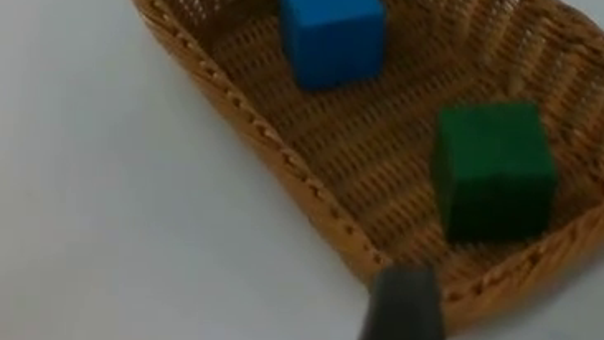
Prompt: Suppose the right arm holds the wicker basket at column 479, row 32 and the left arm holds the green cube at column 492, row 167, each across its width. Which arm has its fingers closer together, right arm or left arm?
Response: Left arm.

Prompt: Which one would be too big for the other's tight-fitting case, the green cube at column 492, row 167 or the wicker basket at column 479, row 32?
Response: The wicker basket.

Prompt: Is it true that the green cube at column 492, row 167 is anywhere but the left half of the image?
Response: Yes.

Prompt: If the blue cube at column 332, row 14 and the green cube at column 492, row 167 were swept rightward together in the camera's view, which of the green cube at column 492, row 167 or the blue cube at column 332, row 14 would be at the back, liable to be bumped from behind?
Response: The blue cube.

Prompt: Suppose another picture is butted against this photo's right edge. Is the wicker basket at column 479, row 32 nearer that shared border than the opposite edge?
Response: Yes.

